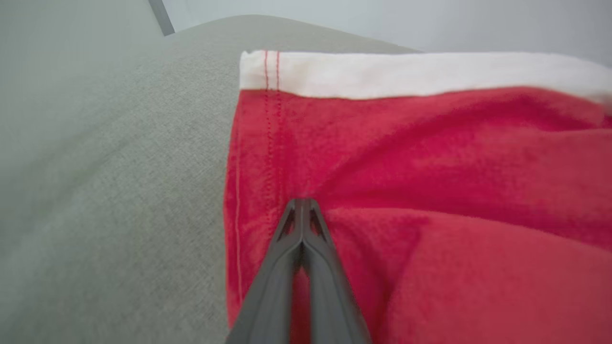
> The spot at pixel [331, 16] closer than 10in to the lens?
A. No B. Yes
A
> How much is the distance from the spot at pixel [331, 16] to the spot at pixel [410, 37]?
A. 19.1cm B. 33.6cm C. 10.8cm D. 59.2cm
A
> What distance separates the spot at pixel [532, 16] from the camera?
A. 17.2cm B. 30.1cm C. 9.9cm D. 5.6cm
B
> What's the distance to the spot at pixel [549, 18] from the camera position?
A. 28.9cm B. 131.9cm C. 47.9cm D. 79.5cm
A
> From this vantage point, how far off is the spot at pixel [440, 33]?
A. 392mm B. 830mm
A
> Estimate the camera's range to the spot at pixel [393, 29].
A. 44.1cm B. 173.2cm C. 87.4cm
A
